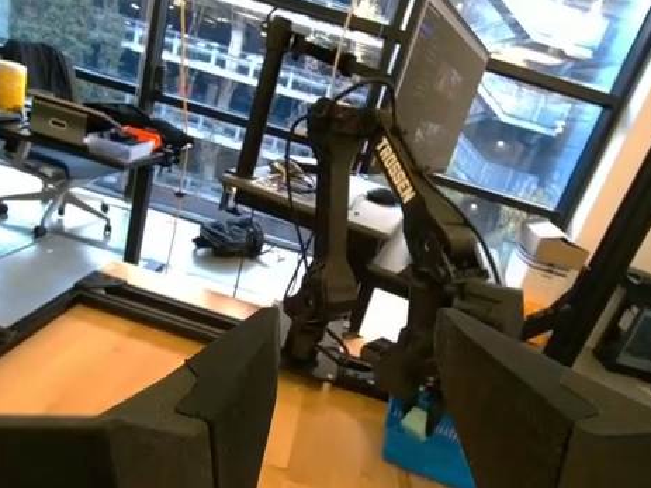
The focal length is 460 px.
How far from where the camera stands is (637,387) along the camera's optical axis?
305.1cm

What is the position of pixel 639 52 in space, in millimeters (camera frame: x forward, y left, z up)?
(2976, -2028, 1237)

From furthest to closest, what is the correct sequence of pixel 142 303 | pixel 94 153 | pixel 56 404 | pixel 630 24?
pixel 630 24
pixel 94 153
pixel 142 303
pixel 56 404

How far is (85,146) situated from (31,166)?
122.3cm

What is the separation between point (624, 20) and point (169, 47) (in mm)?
3128

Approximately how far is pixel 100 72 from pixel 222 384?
13.004ft

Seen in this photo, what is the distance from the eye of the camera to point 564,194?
3344 millimetres

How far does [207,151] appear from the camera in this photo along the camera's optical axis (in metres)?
3.472

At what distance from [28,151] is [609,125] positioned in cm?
373.8

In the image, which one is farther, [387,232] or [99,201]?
[99,201]

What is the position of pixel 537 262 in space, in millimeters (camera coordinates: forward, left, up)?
(3082, -1429, -125)

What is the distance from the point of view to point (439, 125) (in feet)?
3.867

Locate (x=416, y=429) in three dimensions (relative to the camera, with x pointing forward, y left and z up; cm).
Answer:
(55.6, -11.2, -22.8)

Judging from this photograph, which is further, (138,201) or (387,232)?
(138,201)

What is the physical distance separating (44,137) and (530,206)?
308.8 cm

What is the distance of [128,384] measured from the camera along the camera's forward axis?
57.9 centimetres

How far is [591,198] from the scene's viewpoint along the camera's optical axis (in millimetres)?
3052

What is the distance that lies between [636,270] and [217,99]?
310.2cm

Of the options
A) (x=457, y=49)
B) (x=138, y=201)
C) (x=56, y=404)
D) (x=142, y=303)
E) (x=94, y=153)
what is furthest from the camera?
(x=138, y=201)

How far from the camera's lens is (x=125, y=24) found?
3313mm

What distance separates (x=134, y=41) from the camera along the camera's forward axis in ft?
10.956

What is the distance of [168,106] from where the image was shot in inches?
134.89

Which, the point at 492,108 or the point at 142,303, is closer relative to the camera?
the point at 142,303
